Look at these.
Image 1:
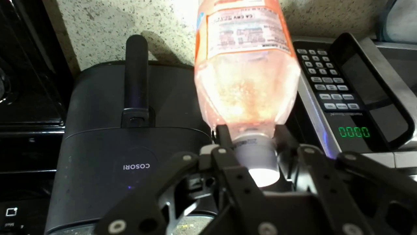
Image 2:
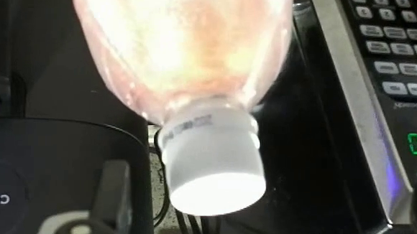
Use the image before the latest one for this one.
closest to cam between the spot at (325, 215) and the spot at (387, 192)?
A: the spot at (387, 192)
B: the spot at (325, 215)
B
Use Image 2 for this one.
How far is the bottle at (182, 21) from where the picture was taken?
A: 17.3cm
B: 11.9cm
A
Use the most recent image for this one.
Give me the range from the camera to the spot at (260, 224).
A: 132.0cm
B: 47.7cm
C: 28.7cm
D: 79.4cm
B
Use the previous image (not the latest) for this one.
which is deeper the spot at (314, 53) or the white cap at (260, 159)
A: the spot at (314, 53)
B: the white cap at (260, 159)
A
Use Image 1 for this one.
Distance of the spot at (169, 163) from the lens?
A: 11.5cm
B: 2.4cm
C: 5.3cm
A
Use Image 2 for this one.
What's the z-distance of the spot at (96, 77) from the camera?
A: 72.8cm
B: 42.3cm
B
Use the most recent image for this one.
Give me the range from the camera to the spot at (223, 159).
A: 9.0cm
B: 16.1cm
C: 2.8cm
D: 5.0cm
B
